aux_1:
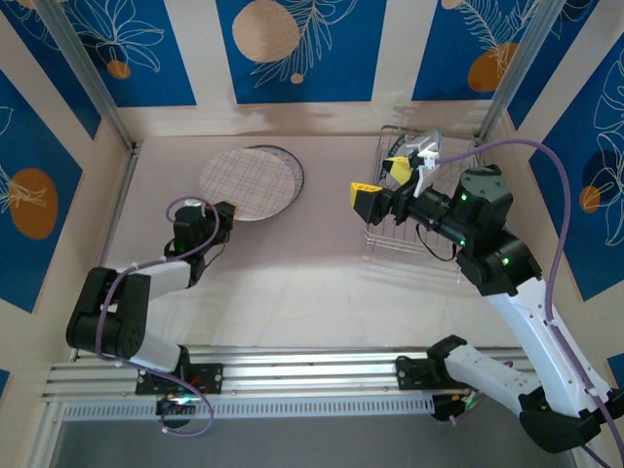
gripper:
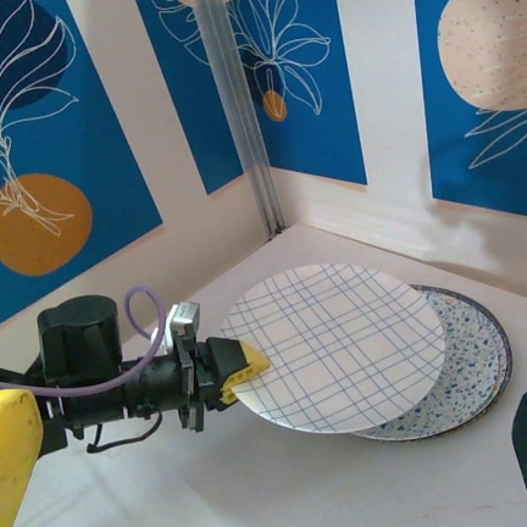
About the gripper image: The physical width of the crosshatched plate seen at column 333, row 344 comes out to 20 cm.
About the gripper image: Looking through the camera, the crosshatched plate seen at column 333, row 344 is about 54 cm away.
